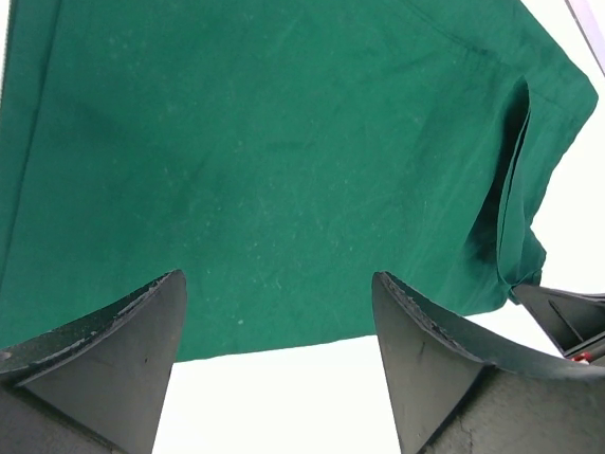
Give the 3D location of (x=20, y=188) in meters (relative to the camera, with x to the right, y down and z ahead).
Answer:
(-0.126, -0.017, 0.181)

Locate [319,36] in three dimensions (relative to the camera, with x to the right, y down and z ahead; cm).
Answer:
(1.0, -11.3, 24.7)

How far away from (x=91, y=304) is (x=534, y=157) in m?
0.489

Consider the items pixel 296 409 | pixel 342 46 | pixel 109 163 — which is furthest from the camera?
pixel 296 409

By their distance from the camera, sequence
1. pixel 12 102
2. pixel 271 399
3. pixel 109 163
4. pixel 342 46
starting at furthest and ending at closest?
pixel 271 399
pixel 342 46
pixel 109 163
pixel 12 102

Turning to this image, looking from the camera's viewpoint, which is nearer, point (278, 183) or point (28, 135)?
point (28, 135)

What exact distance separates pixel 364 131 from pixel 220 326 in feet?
0.555

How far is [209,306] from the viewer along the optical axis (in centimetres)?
27.1

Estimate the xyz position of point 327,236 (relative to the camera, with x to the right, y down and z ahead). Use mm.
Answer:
(18, 7, 311)

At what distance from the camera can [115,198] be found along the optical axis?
8.20 inches

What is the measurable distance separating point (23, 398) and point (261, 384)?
0.316 m

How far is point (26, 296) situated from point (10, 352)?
0.484 feet

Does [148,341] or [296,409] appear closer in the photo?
[148,341]

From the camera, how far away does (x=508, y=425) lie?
0.057m

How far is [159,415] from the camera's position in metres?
0.117

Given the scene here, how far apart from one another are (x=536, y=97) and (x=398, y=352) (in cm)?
42.7

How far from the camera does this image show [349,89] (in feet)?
0.907

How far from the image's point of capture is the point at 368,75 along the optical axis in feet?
0.923

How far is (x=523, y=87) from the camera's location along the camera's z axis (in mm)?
345

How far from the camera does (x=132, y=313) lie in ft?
0.327

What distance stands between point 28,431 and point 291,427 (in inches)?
15.54

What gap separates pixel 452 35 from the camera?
31.4 cm

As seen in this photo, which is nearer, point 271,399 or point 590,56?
point 271,399
